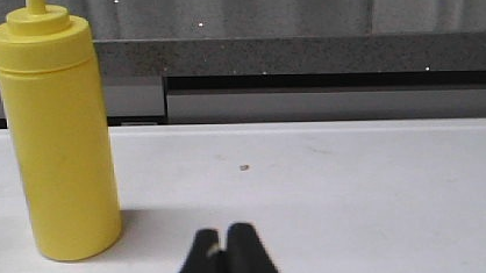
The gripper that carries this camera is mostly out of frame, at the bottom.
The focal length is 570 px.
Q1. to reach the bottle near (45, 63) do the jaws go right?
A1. No.

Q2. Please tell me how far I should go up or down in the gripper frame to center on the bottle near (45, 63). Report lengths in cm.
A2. Down by 2.1cm.

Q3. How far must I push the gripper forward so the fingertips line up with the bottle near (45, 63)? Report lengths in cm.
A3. About 23.0cm.

